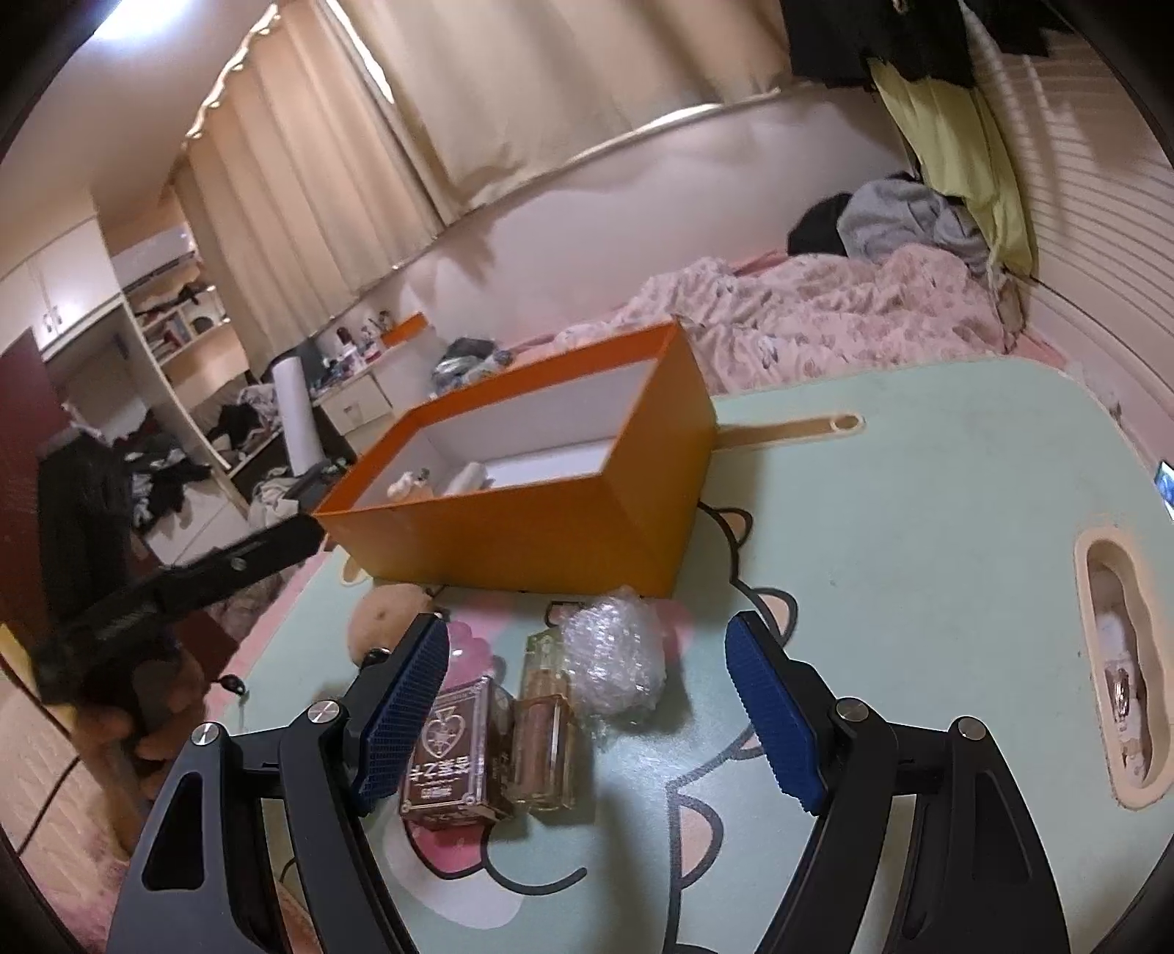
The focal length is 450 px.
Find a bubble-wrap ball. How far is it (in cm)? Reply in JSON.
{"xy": [617, 650], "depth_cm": 14.3}
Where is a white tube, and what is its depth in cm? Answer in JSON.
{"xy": [467, 478], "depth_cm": 31.7}
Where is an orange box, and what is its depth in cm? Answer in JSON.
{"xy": [529, 529], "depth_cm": 17.7}
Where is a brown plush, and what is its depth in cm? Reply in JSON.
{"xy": [386, 613], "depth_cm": 21.2}
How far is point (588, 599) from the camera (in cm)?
19.9
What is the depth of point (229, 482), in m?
1.575
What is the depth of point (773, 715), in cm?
7.9
